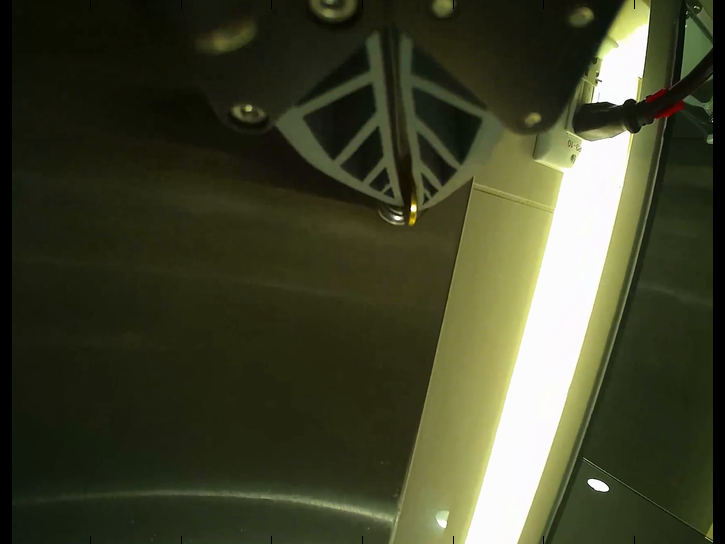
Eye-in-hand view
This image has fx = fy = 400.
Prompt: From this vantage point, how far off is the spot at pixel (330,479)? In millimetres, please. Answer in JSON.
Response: {"result_mm": 163}

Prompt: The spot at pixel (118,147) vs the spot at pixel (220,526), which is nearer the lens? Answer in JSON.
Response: {"result": "spot at pixel (118,147)"}

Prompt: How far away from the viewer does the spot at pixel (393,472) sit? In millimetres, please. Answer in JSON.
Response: {"result_mm": 172}

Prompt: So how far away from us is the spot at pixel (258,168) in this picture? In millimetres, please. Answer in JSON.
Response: {"result_mm": 134}

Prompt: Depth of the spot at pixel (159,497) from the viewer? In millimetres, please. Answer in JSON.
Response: {"result_mm": 143}

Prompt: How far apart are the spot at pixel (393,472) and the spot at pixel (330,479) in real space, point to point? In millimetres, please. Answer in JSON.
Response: {"result_mm": 29}

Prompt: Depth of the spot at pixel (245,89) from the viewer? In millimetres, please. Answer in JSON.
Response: {"result_mm": 71}

